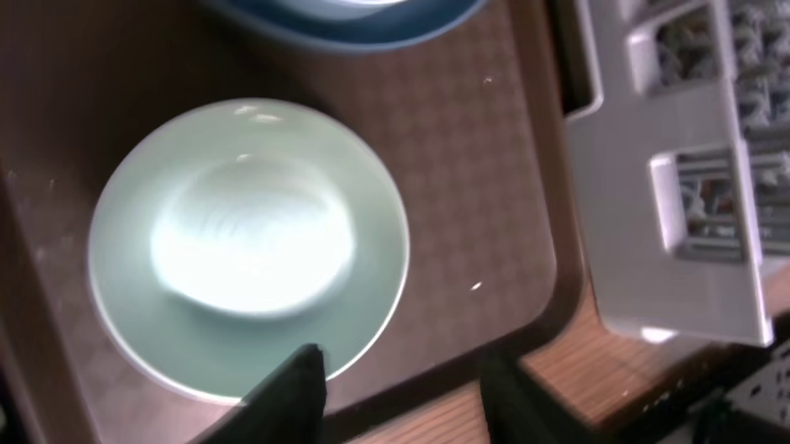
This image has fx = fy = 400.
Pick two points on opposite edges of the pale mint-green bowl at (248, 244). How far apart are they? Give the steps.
True size ≈ 11.9 cm
Opposite edges: (91, 287), (403, 206)
Size in pixels = √((403 - 91)² + (287 - 206)²) = 322 px
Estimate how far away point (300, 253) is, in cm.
20.4
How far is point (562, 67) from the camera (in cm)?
26.0
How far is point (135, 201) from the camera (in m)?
0.155
